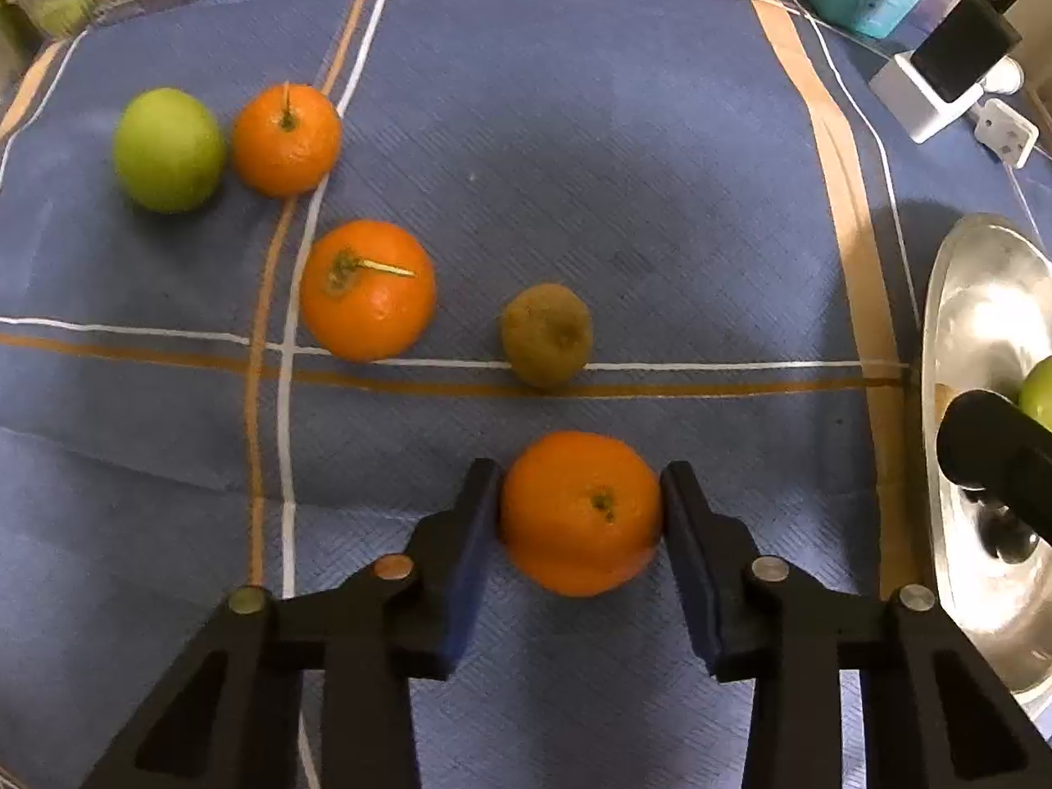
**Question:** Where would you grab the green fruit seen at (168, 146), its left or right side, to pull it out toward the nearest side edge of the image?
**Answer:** left

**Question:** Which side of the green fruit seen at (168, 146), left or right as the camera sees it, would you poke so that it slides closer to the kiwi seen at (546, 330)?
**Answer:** left

